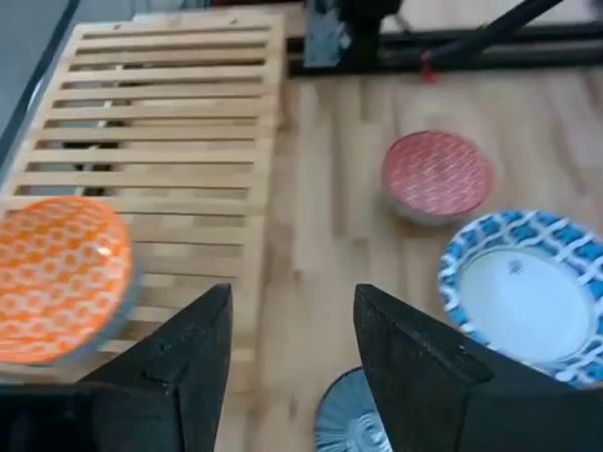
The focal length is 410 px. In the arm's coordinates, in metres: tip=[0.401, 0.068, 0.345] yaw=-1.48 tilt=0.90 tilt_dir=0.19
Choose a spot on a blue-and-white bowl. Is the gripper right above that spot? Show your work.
Blue-and-white bowl: pixel (543, 295)
Going straight down, the gripper lands at: (312, 429)
Gap right in the picture ≈ 0.256 m
Gap up in the picture ≈ 0.126 m
Picture right, in the arm's axes = (cos(yaw), sin(yaw)) = (cos(-1.48), sin(-1.48)) = (0.091, -0.996)
Picture up, in the arm's axes = (-sin(yaw), cos(yaw)) = (0.996, 0.091)
Move = gap right * picture right + gap up * picture up = 0.256 * (0.091, -0.996) + 0.126 * (0.996, 0.091) = (0.149, -0.244) m
New position = tip + move = (0.401, 0.068) + (0.149, -0.244) = (0.550, -0.176) m
Length of the move = sqrt(0.149^2 + (-0.244)^2) = 0.286 m
Lined up (within 0.02 m)? 0.286 >= 0.02, so no
